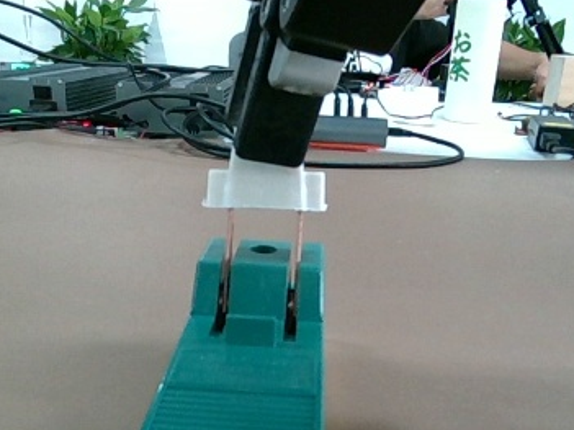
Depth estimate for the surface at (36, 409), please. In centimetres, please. From the lens, the surface at (36, 409) is about 20.1 cm away.
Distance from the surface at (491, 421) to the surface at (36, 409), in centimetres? The real-world distance between the surface at (36, 409) and the surface at (491, 421) is approximately 15.1 cm.
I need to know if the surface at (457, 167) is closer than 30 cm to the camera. No
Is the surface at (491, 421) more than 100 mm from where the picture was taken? Yes
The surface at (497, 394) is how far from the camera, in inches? The camera is separated from the surface at (497, 394) by 8.7 in.
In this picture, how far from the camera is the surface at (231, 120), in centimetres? The surface at (231, 120) lies at roughly 24.3 cm from the camera.
